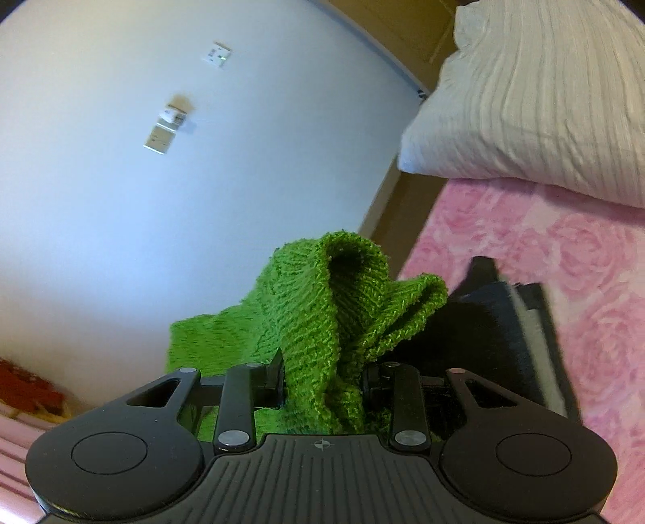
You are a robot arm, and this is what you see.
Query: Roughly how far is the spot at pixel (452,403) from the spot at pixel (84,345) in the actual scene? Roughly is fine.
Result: about 1352mm
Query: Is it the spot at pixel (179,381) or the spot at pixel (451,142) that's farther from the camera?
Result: the spot at pixel (451,142)
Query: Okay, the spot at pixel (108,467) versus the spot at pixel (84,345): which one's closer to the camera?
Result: the spot at pixel (108,467)
